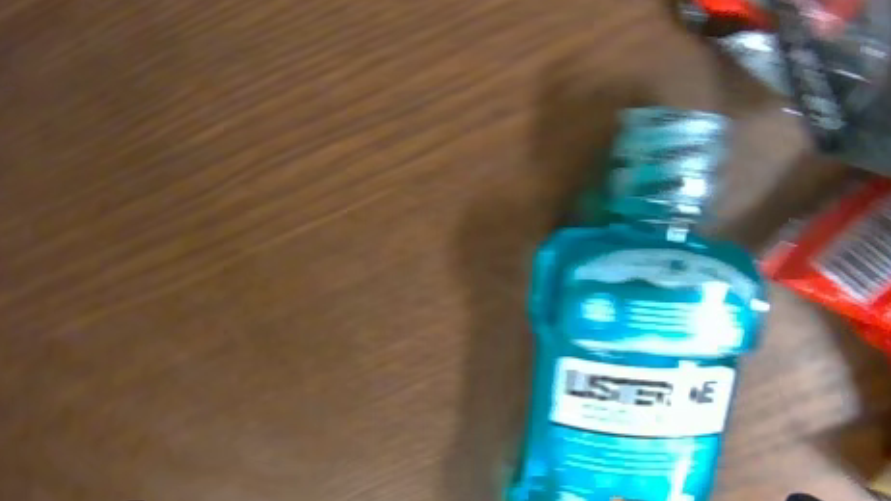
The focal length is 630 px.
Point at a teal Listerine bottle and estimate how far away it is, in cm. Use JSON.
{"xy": [648, 297], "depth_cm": 19.1}
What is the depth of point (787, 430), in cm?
24.9
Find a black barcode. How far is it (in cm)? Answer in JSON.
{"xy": [884, 243], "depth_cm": 19.7}
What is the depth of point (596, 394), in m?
0.206
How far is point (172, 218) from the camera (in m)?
0.226
